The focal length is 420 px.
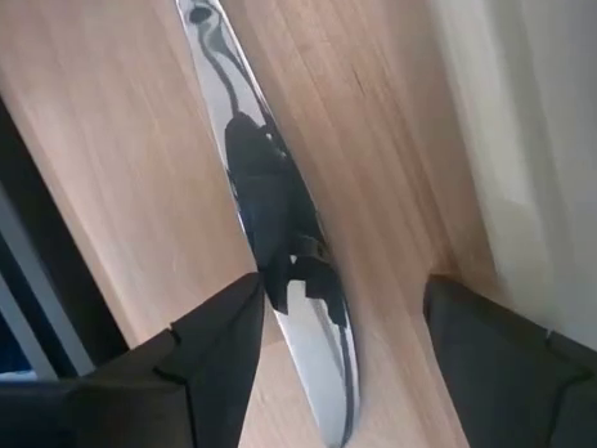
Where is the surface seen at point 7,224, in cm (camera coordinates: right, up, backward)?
(-7.4, 0.0, -10.6)

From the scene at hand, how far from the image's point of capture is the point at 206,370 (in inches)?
2.53

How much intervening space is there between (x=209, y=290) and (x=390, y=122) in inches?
2.37

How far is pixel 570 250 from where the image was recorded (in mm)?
93

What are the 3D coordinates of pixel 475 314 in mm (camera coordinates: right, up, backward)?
(34, -18, -80)

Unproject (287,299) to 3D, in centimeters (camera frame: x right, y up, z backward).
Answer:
(-0.3, -1.9, -10.4)

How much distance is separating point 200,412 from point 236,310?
0.021 m

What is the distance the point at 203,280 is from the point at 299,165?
0.038 metres

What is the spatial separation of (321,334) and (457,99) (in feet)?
0.208

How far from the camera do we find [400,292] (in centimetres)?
10.1

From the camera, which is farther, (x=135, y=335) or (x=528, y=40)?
(x=135, y=335)

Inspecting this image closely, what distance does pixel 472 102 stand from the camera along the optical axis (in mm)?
89

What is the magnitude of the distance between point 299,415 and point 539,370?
0.070m

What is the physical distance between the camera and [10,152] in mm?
106

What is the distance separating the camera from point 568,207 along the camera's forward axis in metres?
0.091

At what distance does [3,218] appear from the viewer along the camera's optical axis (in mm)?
106

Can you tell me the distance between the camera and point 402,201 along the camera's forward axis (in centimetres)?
9.5

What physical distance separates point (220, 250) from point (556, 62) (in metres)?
0.086

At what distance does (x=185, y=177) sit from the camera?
0.101 metres
